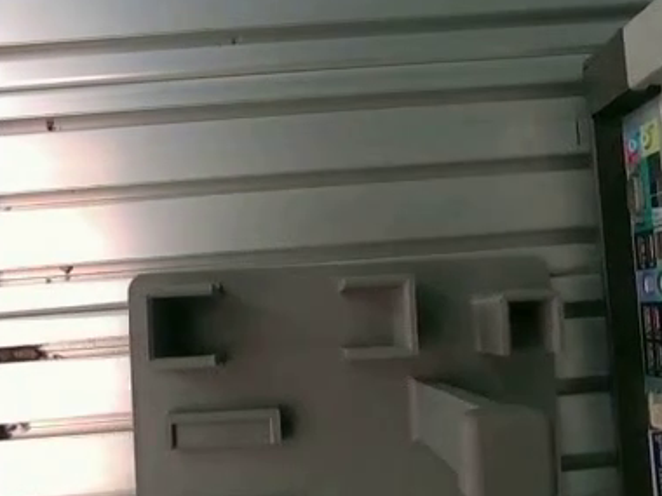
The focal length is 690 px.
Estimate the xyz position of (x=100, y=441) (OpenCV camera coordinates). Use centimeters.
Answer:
(-11.9, 9.9, 34.5)

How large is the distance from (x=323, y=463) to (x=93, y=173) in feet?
0.629

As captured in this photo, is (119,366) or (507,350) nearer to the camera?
(507,350)

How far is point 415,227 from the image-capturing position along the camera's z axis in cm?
36.5

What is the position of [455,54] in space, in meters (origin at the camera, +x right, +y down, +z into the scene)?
(0.066, -0.103, 0.376)

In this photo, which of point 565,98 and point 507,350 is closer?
point 507,350

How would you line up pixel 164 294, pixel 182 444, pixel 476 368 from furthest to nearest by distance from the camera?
pixel 476 368, pixel 182 444, pixel 164 294

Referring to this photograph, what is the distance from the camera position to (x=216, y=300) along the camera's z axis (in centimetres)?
35.0

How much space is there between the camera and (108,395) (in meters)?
0.348

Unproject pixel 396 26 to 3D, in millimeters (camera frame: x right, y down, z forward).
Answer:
(35, -118, 377)

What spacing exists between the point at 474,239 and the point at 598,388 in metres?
0.103

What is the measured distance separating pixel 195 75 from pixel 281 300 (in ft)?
0.418

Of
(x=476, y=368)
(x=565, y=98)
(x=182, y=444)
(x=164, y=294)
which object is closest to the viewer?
(x=164, y=294)

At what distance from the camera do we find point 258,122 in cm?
36.6

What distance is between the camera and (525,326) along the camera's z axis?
0.341m

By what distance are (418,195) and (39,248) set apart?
20.0 centimetres

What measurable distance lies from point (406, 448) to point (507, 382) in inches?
2.45

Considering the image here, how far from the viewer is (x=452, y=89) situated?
0.375 m

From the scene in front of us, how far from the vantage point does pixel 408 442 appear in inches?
13.69

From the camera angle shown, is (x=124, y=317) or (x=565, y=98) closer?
(x=124, y=317)

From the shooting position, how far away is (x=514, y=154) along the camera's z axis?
37.3 cm

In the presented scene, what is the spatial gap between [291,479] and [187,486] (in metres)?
0.053

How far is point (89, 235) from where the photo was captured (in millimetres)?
356
